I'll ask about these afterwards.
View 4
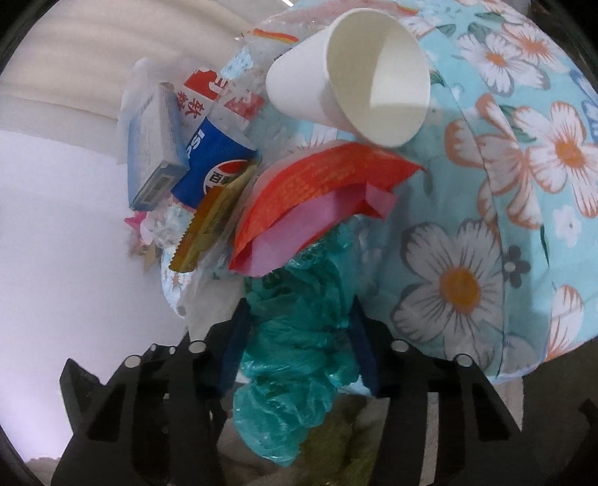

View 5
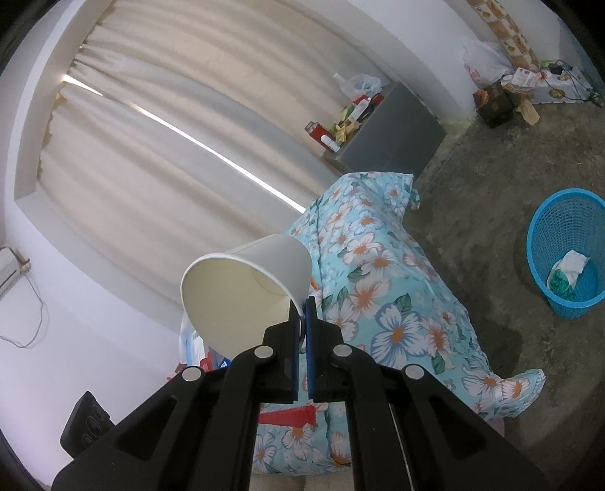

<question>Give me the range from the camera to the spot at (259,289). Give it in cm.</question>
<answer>16.4 cm</answer>
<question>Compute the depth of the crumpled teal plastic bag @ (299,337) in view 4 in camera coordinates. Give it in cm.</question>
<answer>9.1 cm</answer>
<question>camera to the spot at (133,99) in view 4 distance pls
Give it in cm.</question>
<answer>16.8 cm</answer>
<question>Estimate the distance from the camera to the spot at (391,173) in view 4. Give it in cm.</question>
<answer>7.6 cm</answer>
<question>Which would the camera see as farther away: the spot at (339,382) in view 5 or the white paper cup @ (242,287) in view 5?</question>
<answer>the white paper cup @ (242,287) in view 5</answer>
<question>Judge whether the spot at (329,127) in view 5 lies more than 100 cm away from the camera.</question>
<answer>yep</answer>
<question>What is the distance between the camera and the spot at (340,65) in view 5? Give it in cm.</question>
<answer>112.3 cm</answer>
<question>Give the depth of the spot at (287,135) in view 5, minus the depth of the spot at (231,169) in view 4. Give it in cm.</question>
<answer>102.4 cm</answer>
